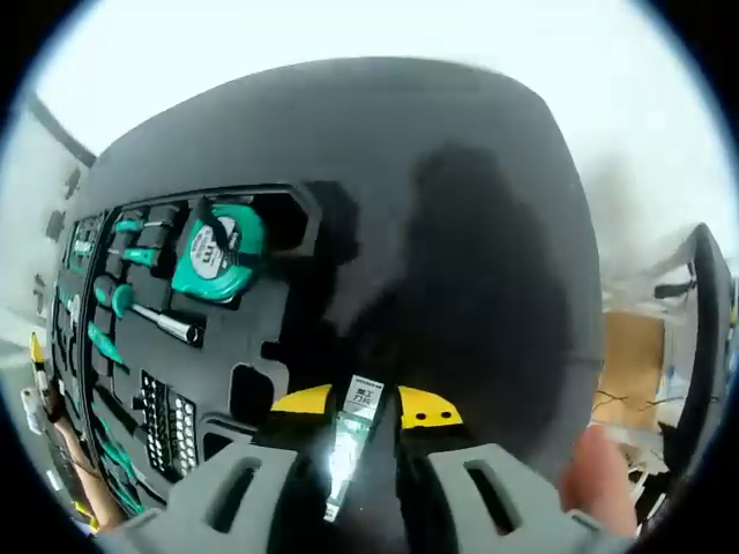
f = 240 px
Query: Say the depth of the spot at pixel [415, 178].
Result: 5.7 in
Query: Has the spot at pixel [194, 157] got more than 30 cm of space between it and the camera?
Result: no
